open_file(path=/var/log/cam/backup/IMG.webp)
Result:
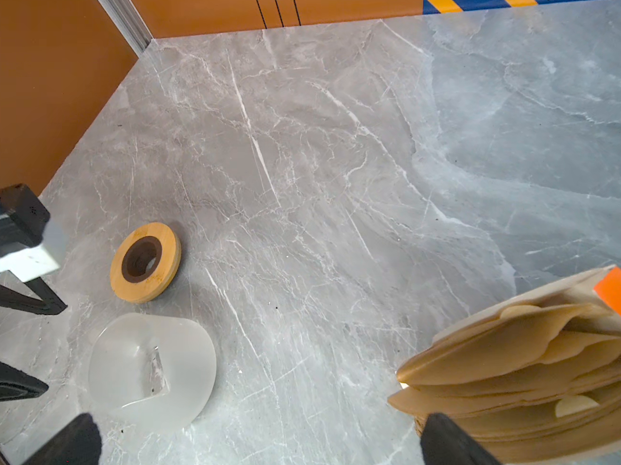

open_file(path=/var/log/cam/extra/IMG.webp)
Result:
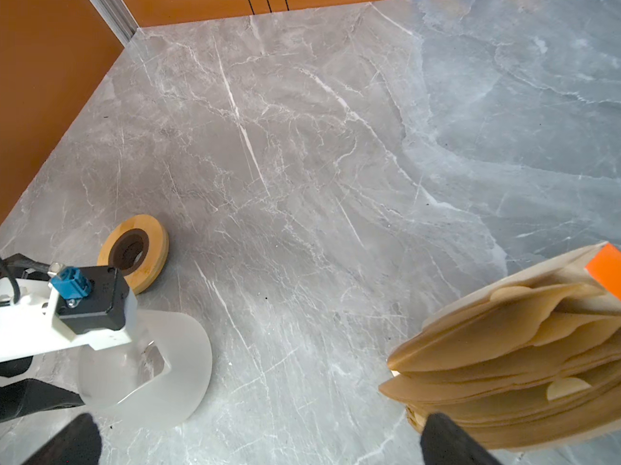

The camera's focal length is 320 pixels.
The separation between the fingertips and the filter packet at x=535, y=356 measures 16.0 centimeters.
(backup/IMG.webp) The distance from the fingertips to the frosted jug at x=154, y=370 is 29.2 centimeters.
